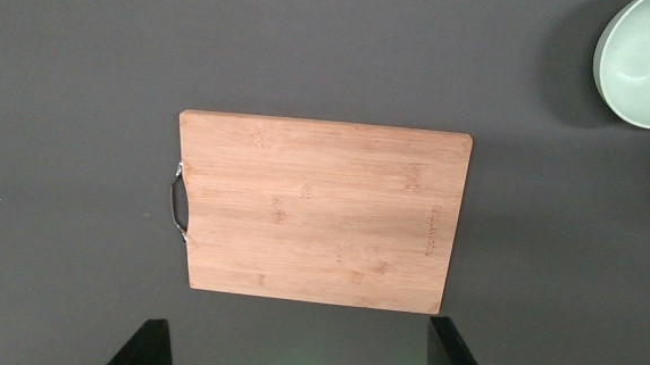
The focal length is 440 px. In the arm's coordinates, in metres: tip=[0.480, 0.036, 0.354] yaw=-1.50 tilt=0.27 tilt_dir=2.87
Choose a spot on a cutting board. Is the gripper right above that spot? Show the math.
Cutting board: at (310, 209)
Going straight down, the gripper lands at: (347, 131)
Gap right in the picture: about -0.044 m
Gap up in the picture: about -0.095 m
Picture right, in the arm's axes = (cos(yaw), sin(yaw)) = (cos(-1.50), sin(-1.50)) = (0.071, -0.997)
Picture up, in the arm's axes = (-sin(yaw), cos(yaw)) = (0.997, 0.071)
Move = gap right * picture right + gap up * picture up = -0.044 * (0.071, -0.997) + (-0.095) * (0.997, 0.071) = (-0.098, 0.037) m
New position = tip + move = (0.480, 0.036) + (-0.098, 0.037) = (0.382, 0.073) m
Distance to move = sqrt((-0.098)^2 + 0.037^2) = 0.105 m
Lined up (within 0.02 m)? 0.105 >= 0.02, so no
